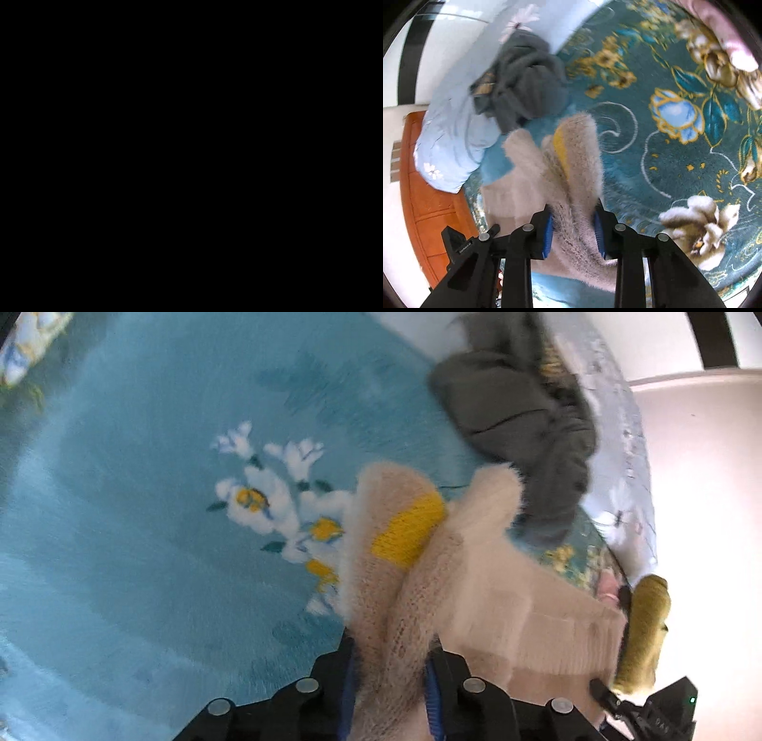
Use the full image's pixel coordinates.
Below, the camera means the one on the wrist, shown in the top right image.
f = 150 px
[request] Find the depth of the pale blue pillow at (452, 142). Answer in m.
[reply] 0.532m.
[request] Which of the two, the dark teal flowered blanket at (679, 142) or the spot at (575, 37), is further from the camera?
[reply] The spot at (575, 37).
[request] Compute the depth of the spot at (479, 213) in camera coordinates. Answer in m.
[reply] 0.702m.
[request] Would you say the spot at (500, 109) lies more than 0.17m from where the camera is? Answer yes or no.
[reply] Yes.
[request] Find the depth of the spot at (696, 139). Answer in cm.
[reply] 15.3cm.
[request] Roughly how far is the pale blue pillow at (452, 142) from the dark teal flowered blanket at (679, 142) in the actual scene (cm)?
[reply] 83.7cm.
